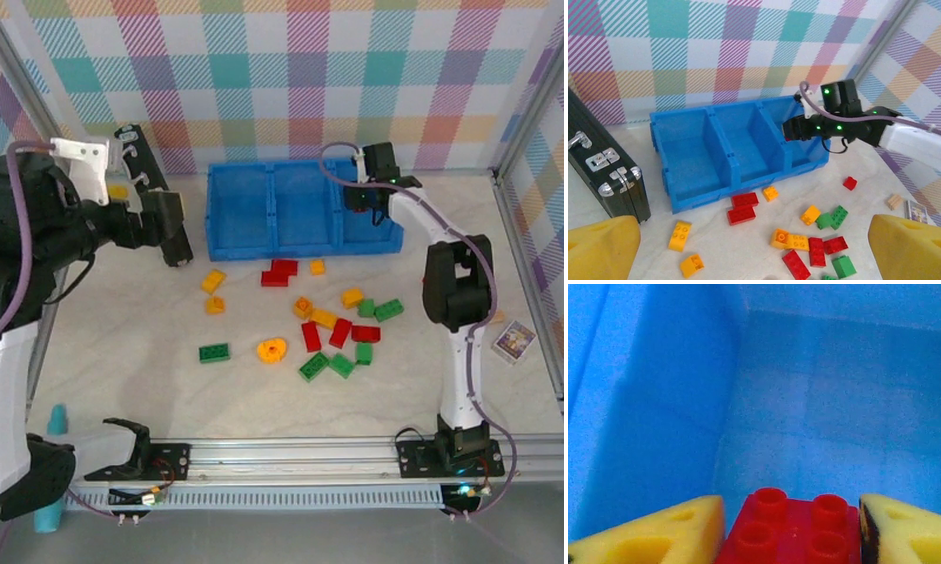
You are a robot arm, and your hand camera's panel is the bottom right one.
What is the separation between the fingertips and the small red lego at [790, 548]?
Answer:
1.4 centimeters
